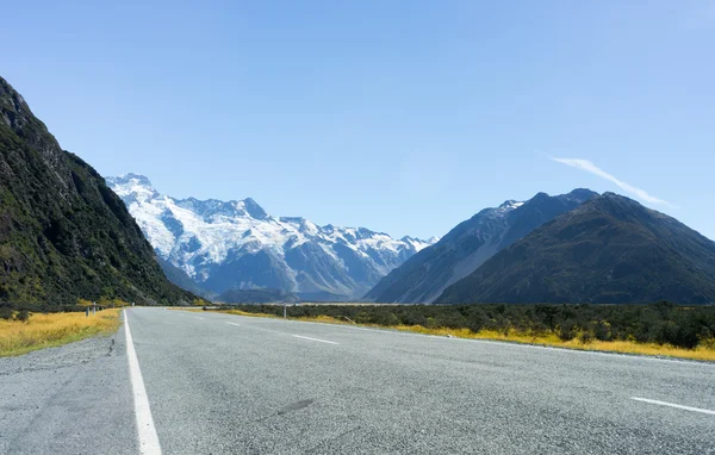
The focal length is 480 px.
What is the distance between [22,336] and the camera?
20.0 m

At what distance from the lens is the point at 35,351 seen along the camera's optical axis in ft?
48.9

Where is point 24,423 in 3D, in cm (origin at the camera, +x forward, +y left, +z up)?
(565, 388, -229)

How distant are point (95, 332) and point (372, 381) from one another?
19811 mm

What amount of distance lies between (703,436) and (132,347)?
46.4 feet

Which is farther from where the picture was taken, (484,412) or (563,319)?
(563,319)

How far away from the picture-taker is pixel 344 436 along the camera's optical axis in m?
4.60

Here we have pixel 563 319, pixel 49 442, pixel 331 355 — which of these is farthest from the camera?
pixel 563 319

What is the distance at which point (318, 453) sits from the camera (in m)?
4.18

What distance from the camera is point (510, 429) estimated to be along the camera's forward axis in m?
4.57

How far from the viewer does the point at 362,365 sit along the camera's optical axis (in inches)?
352

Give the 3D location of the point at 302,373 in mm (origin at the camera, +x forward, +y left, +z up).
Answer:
(8242, 942, -2483)

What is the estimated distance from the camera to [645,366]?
30.0ft

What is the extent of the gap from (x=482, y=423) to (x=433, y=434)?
598mm

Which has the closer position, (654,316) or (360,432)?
(360,432)

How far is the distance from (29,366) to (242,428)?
28.5 ft

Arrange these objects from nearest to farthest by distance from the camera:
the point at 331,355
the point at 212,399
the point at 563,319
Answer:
the point at 212,399
the point at 331,355
the point at 563,319

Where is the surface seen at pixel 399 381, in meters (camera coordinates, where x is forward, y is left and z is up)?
(7.14, -0.62, -2.28)

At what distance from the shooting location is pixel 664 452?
3.85 m

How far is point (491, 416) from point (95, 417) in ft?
15.2

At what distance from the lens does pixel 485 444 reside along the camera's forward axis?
13.7 feet

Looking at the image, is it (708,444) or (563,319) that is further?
(563,319)

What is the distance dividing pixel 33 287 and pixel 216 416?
8526 cm
